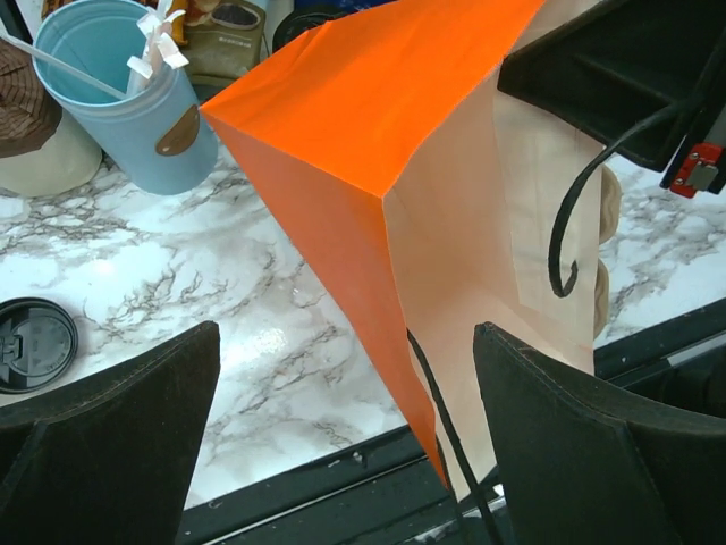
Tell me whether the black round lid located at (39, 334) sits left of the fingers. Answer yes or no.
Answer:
Yes
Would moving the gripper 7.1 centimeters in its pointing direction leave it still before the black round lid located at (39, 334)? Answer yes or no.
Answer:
Yes
